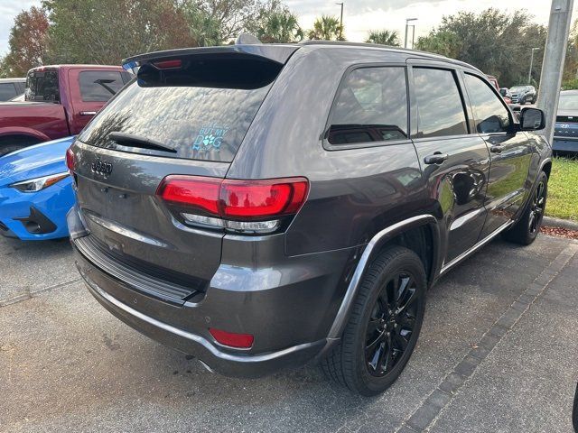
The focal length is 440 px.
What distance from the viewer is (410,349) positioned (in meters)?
2.55

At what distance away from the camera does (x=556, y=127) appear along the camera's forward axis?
8992mm

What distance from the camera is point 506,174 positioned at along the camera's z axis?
137 inches

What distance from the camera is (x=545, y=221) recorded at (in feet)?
17.3

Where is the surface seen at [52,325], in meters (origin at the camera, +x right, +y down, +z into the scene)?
(-1.67, 0.77, 3.09)

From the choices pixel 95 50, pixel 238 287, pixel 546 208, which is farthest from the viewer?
pixel 95 50

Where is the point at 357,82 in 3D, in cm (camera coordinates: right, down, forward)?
(34, -67, 217)

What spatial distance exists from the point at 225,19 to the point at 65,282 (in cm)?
2879

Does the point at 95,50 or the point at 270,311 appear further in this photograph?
the point at 95,50

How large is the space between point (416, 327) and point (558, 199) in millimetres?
4526

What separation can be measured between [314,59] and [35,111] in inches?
205

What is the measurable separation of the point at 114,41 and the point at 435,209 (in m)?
21.0

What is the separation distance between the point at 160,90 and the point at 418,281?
1763 millimetres

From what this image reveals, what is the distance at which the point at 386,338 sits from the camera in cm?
236

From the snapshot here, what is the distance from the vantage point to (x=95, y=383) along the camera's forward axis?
8.12 feet

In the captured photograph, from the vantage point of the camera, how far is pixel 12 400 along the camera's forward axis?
2357 mm

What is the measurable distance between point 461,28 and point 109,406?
5080 centimetres

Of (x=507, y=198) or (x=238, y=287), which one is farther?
(x=507, y=198)

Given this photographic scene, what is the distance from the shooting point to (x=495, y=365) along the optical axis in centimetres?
264

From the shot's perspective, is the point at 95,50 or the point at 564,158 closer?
the point at 564,158

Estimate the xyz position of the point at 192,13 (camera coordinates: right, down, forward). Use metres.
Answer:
(-5.50, -11.60, 24.91)

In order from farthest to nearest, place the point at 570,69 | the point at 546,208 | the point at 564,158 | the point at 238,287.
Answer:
the point at 570,69 > the point at 564,158 > the point at 546,208 > the point at 238,287

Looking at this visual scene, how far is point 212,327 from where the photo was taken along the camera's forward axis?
1803 millimetres
